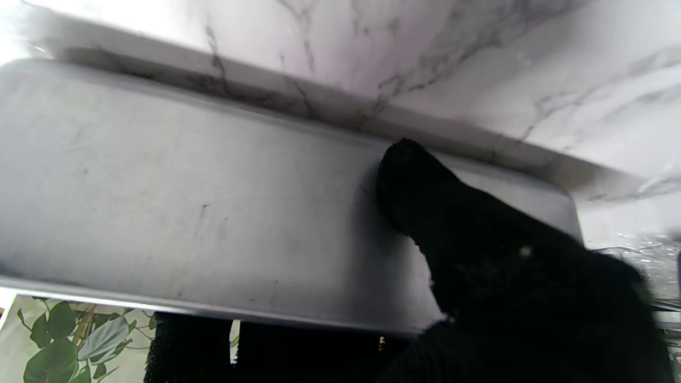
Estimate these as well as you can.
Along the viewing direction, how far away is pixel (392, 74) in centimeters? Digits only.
8.4
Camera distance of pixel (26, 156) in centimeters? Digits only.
7.1
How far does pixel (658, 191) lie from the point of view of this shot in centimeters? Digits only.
12.4
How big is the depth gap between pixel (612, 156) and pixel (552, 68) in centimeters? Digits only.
3.0
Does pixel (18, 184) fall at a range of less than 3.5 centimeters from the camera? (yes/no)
No.
